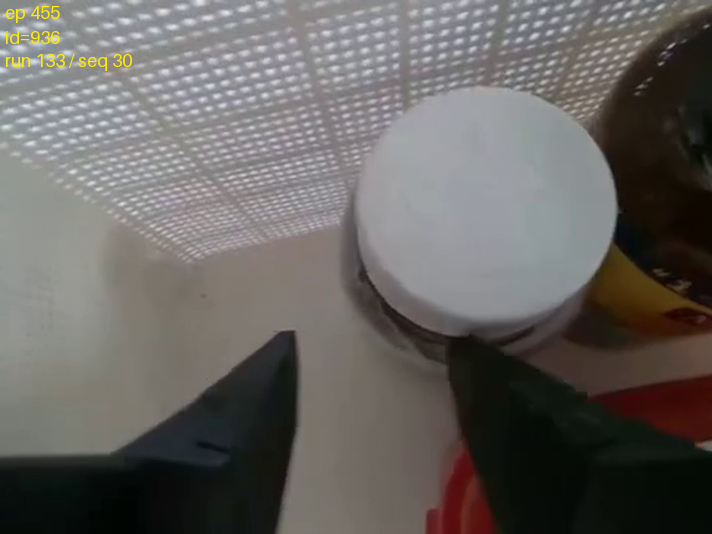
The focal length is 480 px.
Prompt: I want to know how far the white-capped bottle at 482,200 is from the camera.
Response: Looks like 3.6 inches.

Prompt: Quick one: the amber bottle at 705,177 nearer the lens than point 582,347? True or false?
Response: True.

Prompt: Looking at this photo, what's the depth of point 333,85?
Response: Close to 4.7 inches.

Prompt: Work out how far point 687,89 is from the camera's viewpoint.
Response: I'd say 4.0 inches.

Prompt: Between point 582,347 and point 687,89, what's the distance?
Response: About 4.2 inches apart.

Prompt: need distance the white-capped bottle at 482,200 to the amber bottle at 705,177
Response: Around 1.9 inches.

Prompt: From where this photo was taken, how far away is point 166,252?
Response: Point 166,252 sits about 7.1 inches away.

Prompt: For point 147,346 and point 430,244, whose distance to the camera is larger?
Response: It's point 147,346.

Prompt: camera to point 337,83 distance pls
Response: Its depth is about 4.7 inches.

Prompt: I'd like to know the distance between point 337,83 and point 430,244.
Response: I get 2.1 inches.

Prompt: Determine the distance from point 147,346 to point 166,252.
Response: Approximately 1.5 inches.

